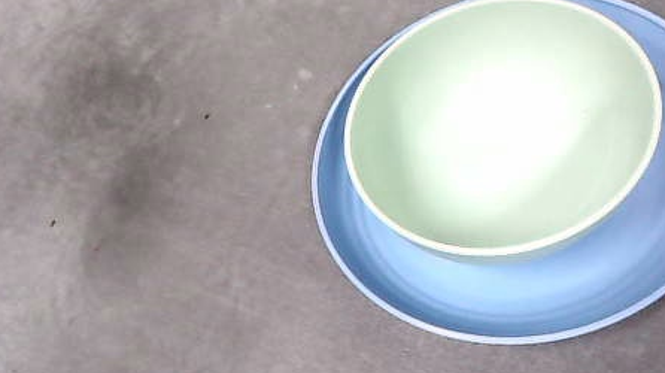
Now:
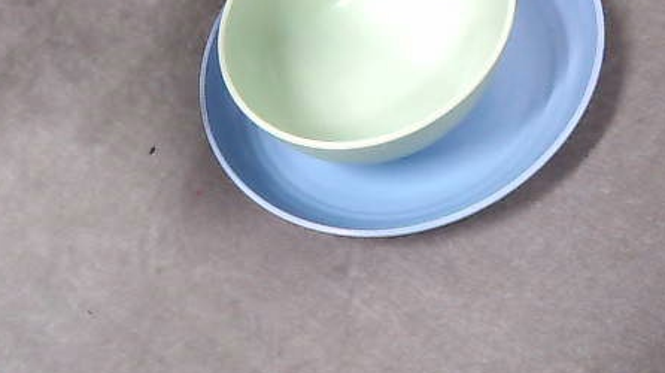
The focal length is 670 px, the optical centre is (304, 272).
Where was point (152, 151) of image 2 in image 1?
[53, 224]
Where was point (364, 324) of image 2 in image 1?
[249, 323]
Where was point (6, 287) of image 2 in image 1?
out of view
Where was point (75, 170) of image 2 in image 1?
out of view
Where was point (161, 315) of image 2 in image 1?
[78, 358]
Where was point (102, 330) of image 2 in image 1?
out of view
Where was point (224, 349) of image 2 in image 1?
out of view
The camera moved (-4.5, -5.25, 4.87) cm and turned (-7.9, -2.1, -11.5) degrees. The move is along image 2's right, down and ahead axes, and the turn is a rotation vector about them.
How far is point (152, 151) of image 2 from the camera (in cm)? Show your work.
In image 1: (53, 224)
Lens distortion: small
Without the rotation = (53, 224) rotated by (7.9, 2.1, 11.5) degrees = (99, 84)
Disparity in y = 84 - 151 = -67 px
Pixels from centre = 84 - 272 = -188 px
Depth = (focal length * move down - pixels from centre * move ahead) / disparity = (670 * (-5.25) - (-188) * 4.87) / (-67) = (-3517.5 - (-915.56)) / (-67) = -2601.94 / (-67) = 38.8 cm
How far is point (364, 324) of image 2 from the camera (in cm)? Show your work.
In image 1: (249, 323)
Lens distortion: small
Without the rotation = (249, 323) rotated by (7.9, 2.1, 11.5) degrees = (274, 222)
Disparity in y = 222 - 324 = -102 px
Pixels from centre = 222 - 272 = -50 px
Depth = (focal length * move down - pixels from centre * move ahead) / disparity = (670 * (-5.25) - (-50) * 4.87) / (-102) = (-3517.5 - (-243.5)) / (-102) = -3274 / (-102) = 32.1 cm
